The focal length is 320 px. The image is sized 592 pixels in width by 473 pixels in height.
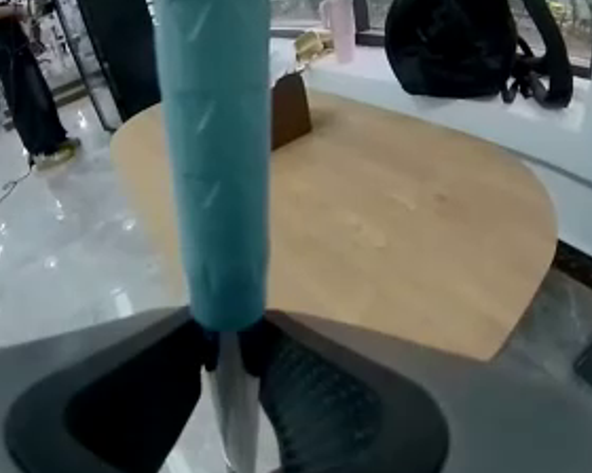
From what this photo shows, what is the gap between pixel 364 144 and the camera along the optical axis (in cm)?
51.6

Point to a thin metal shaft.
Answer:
(225, 436)

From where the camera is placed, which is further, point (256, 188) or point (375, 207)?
point (375, 207)

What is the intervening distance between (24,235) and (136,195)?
1205 millimetres

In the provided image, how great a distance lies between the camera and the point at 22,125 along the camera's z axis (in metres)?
1.519

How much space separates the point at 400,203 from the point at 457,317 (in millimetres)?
164

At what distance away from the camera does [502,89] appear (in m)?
0.656

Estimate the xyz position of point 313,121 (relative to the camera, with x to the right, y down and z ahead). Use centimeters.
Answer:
(4.1, -22.6, 60.8)

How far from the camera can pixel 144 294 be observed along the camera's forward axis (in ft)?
3.111

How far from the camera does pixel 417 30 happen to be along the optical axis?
63.5 centimetres

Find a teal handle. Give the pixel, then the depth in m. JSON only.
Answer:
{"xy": [208, 24], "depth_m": 0.048}

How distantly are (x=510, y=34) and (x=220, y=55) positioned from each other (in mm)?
860

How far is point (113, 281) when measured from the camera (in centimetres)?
98.7

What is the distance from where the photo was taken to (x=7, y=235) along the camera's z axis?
1208 mm

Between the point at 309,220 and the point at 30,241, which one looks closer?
the point at 309,220

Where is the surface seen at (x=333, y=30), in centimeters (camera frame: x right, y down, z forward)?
(15.4, -70.2, 96.6)

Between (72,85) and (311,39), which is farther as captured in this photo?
(72,85)

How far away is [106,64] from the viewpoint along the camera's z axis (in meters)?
1.420

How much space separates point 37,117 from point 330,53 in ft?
6.205
